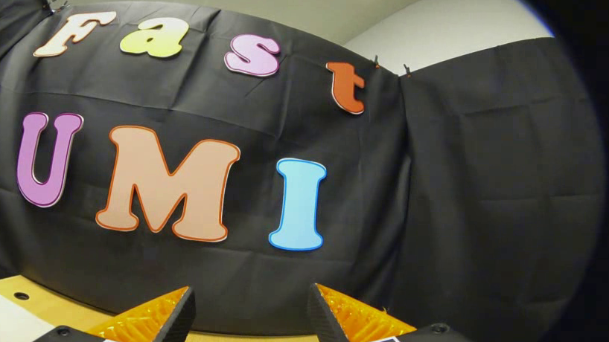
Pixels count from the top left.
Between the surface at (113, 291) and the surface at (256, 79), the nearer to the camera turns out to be the surface at (113, 291).
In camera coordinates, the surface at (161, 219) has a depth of 531 mm.
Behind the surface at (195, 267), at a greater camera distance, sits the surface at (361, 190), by 299 mm.
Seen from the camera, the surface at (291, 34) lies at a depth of 902 mm.
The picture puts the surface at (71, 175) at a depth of 409 mm.
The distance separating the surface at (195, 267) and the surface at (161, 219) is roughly 177 mm.
